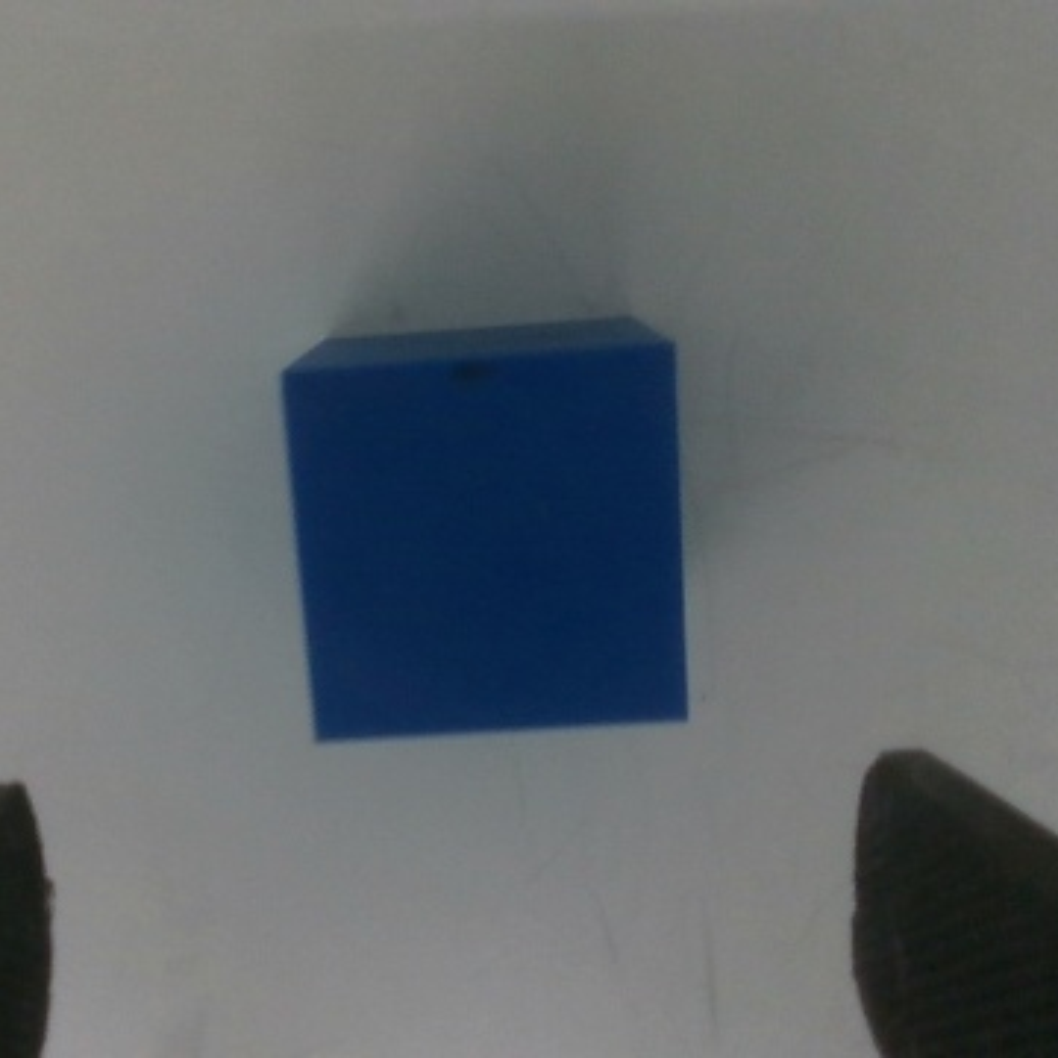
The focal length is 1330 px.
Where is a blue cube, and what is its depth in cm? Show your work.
Position in the image: (486, 530)
Opposite edges: (296, 539), (680, 517)
Size in pixels = sqrt((680 - 296)**2 + (539 - 517)**2) = 385 px
Actual size ~ 4.9 cm
Depth = focal length * actual size / size in pixels = 1330 * 4.9 / 385 = 16.9 cm
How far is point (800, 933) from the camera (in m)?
0.232
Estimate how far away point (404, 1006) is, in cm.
23.6
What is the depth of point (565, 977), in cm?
23.5
